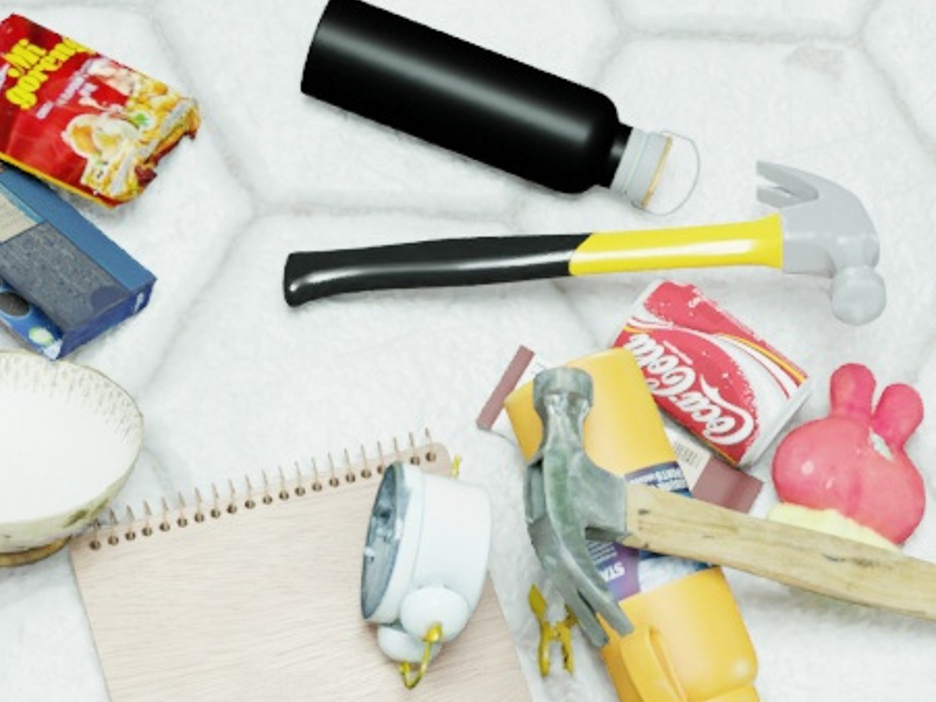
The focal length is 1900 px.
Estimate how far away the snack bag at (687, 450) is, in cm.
106.1
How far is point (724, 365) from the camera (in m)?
1.02
